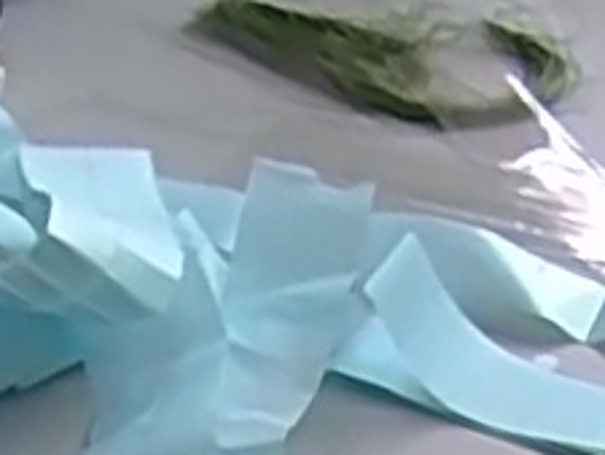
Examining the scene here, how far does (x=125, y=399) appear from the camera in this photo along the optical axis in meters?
0.474

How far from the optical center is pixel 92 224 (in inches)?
18.41

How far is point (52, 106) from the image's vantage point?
635 mm

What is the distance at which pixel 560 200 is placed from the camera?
1.867 ft

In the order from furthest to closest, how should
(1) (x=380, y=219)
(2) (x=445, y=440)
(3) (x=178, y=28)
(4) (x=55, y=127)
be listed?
(3) (x=178, y=28) > (4) (x=55, y=127) > (1) (x=380, y=219) > (2) (x=445, y=440)

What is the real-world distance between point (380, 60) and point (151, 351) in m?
0.218

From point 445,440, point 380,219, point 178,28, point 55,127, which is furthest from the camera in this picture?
point 178,28

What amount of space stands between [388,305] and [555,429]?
0.060m

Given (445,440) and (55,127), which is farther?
(55,127)

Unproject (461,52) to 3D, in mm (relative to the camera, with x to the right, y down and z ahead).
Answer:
(67, -74, 666)

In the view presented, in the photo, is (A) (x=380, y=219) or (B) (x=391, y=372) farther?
(A) (x=380, y=219)

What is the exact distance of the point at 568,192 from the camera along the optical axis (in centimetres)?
57.2

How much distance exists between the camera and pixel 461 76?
0.655 m

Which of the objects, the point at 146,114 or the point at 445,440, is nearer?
the point at 445,440

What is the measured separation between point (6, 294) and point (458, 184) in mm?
176

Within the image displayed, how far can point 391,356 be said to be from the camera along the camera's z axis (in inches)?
18.37

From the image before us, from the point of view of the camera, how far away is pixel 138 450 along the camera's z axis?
43.1cm

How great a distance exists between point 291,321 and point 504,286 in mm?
73

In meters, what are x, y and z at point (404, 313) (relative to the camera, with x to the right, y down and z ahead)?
(0.030, 0.025, 0.464)

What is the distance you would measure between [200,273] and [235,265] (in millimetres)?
25

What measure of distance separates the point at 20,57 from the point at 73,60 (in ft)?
0.074

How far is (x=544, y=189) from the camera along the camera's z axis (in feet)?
1.877

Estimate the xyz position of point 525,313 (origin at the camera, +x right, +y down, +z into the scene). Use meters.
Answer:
(0.071, 0.027, 0.499)
